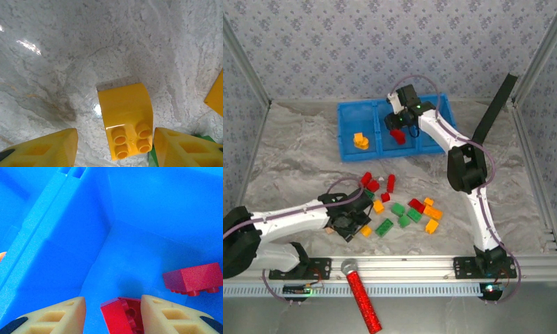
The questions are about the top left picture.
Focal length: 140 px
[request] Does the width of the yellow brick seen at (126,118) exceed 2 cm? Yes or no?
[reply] Yes.
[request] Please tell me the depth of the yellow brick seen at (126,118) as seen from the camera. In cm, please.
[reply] The yellow brick seen at (126,118) sits about 8.1 cm away.
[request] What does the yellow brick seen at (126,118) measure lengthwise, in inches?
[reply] 2.0 in.
